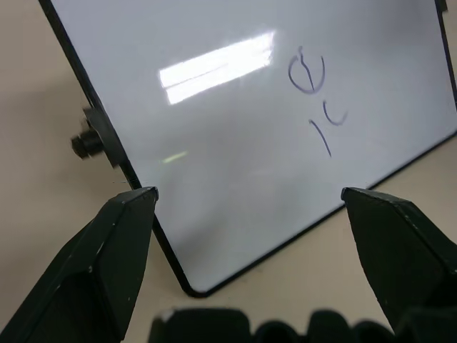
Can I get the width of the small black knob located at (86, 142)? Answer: 1.4 cm
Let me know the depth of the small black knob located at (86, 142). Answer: 13.7 cm, roughly.
